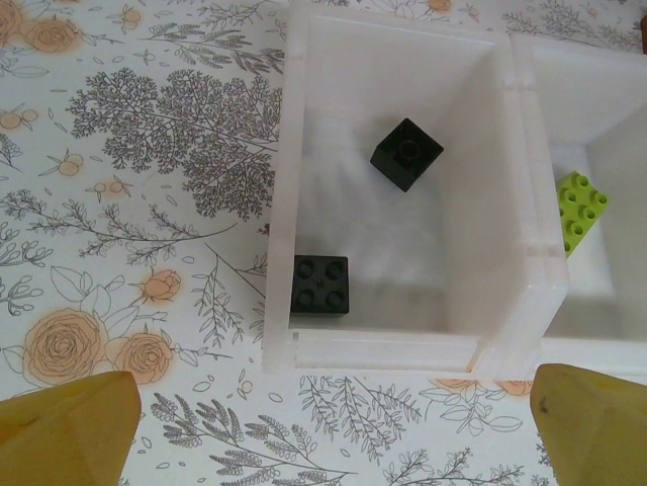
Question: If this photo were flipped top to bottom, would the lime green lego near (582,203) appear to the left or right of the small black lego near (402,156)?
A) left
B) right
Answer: B)

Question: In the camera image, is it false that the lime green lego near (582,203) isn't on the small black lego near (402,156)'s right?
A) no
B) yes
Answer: B)

